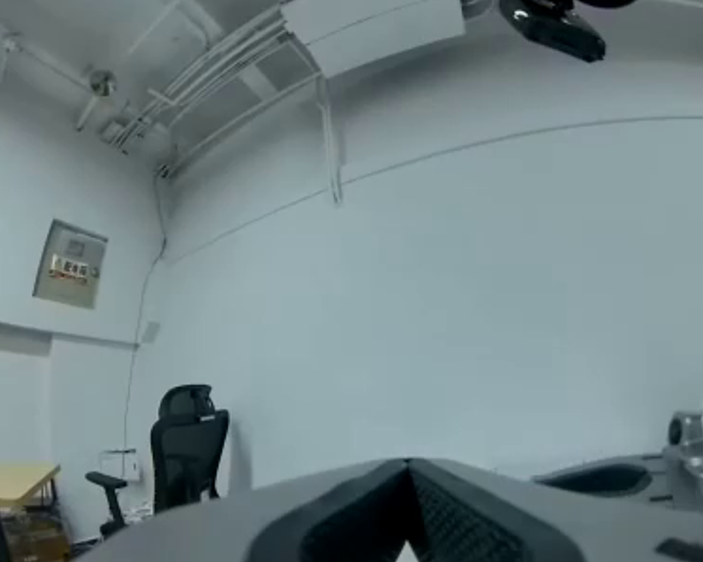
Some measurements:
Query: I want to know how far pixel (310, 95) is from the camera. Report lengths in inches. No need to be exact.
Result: 73 inches
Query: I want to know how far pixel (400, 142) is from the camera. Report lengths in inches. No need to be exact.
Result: 55 inches
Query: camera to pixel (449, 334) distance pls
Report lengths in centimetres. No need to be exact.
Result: 100 centimetres
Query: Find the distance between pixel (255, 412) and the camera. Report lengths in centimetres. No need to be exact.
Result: 132 centimetres
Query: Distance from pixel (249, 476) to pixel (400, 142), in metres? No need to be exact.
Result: 1.87 metres
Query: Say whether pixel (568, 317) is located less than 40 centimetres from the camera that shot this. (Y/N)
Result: N
